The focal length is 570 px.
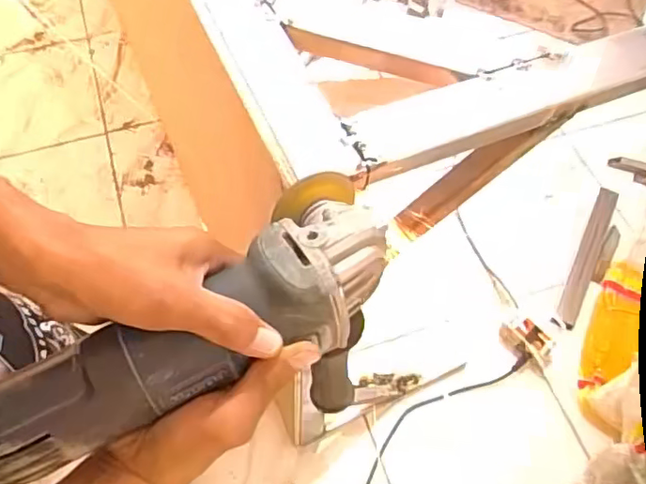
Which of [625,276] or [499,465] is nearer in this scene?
[499,465]

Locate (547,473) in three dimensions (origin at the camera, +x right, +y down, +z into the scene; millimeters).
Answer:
(416, 428, 1058)

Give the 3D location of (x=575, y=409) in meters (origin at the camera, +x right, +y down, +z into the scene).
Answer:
(0.493, 0.328, 1.120)

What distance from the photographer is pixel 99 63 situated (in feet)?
5.368

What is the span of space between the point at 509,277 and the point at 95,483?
1092 mm

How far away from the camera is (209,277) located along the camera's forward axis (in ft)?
1.112

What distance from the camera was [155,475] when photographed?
0.313m

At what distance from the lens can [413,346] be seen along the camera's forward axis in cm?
119.0

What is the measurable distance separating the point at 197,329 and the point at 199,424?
0.053m

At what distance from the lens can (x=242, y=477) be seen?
109.7 cm

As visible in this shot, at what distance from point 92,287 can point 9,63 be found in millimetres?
1630

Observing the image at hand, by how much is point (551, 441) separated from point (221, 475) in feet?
2.072

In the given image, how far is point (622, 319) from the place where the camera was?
1202 mm

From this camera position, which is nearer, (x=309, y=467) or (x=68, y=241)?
(x=68, y=241)

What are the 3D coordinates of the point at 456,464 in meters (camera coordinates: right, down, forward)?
(0.259, 0.431, 1.108)

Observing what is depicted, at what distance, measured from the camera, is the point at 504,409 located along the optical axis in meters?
1.161

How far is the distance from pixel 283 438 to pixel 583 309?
2.272 ft

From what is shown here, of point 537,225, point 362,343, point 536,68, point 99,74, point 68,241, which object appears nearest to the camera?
point 68,241

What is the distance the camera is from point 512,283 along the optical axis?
125.4 cm

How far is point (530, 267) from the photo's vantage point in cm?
127.4

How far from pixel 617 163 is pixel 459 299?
576 millimetres

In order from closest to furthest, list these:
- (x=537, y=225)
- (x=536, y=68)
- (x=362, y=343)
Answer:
(x=536, y=68), (x=362, y=343), (x=537, y=225)

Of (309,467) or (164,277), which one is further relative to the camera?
(309,467)
